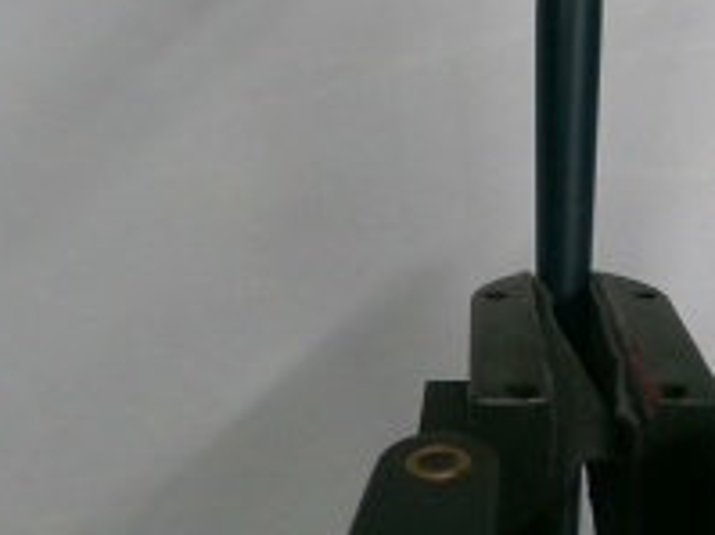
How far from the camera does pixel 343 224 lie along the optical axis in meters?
0.13

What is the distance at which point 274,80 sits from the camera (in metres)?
0.14

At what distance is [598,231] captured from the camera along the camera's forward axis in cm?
13.5

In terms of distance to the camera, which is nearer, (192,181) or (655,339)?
(655,339)

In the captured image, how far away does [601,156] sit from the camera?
0.451 ft

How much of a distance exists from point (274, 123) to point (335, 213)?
19 mm

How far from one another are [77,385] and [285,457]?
0.03 metres

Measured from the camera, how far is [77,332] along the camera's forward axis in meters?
0.13

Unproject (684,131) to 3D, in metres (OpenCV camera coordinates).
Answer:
(0.061, -0.026, 0.139)

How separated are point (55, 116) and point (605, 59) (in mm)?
96

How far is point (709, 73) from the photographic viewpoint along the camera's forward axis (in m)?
0.14

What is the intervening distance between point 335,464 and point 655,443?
0.07m

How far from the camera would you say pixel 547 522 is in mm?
71

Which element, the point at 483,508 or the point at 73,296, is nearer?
the point at 483,508

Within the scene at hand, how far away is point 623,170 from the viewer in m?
0.14

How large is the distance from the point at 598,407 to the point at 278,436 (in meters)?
0.06

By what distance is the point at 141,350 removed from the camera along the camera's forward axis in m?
0.13

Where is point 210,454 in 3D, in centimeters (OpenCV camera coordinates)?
(-2.2, 2.9, 12.5)

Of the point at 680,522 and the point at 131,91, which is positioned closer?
the point at 680,522

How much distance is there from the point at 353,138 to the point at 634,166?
0.05 meters

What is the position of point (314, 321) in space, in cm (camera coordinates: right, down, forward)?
(-0.7, 0.9, 13.0)
